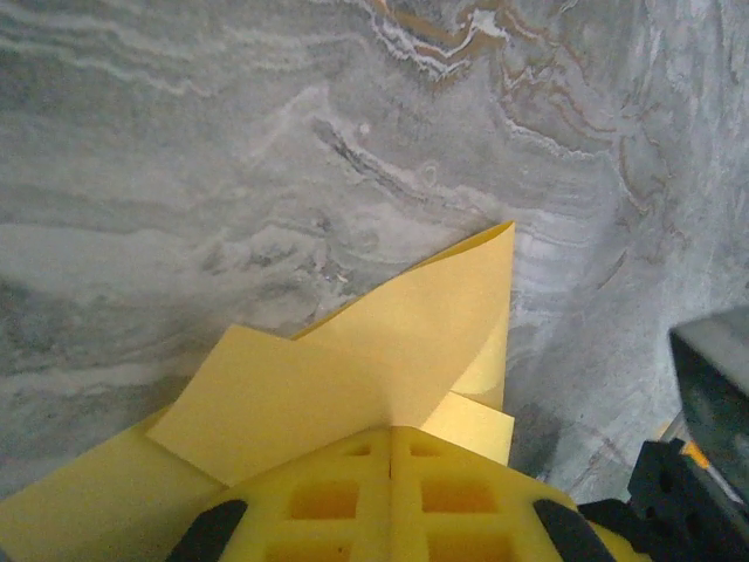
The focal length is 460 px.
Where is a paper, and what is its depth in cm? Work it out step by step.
Location: (269, 398)
Opposite edges: (257, 473), (292, 342)
Size in the image = sqrt((292 - 257)^2 + (473 - 342)^2) = 136 px
Real size: about 2.1 cm
Depth = focal length * real size / size in the image = 460 * 2.1 / 136 = 7.1 cm
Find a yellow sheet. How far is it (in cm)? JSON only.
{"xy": [102, 508], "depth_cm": 5.6}
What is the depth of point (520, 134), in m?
0.095
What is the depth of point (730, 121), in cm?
22.6
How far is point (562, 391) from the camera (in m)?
0.165
